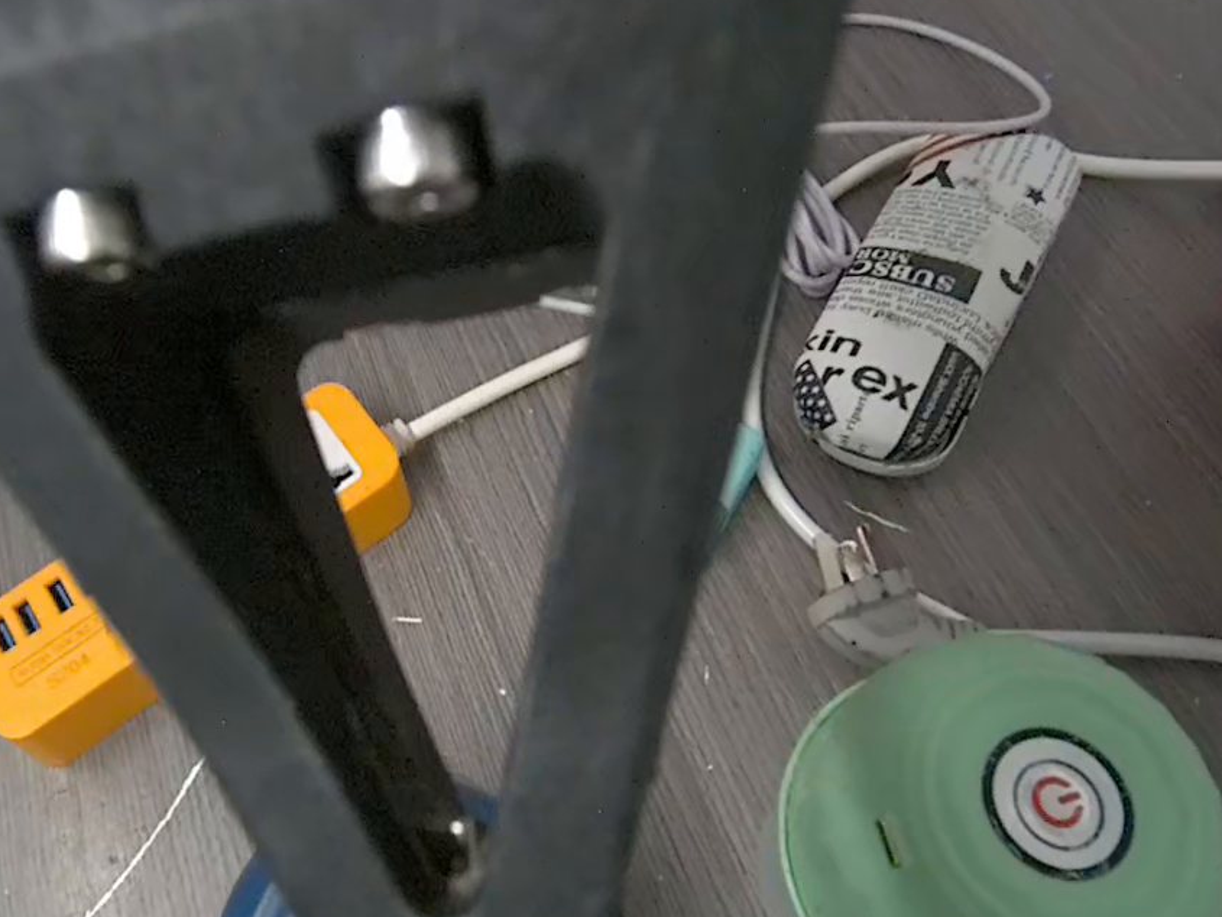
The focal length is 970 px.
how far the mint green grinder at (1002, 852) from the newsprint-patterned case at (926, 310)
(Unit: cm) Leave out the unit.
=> 19.6
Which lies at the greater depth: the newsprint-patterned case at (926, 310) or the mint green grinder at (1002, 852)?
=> newsprint-patterned case
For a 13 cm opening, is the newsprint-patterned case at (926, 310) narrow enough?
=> Yes.
